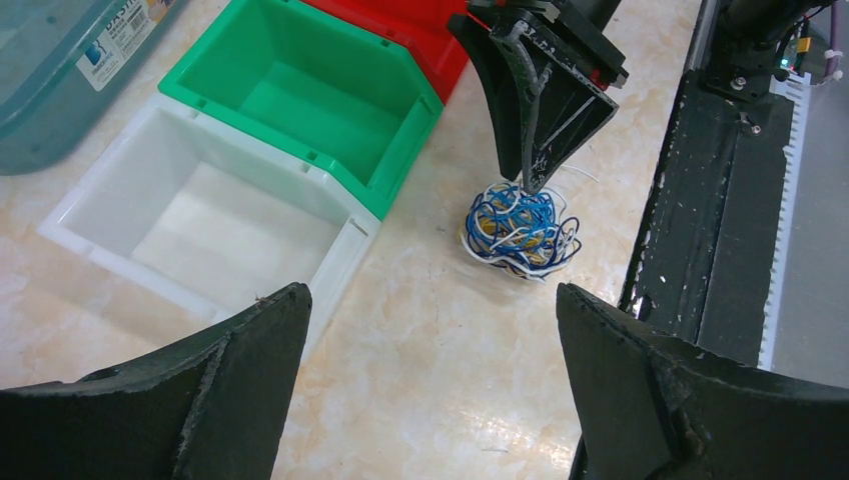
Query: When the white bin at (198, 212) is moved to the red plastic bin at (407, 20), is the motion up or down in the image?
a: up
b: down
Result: a
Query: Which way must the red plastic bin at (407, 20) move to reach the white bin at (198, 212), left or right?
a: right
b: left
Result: b
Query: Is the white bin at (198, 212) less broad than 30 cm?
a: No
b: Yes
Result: b
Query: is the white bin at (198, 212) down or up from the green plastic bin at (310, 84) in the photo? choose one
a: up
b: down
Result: b
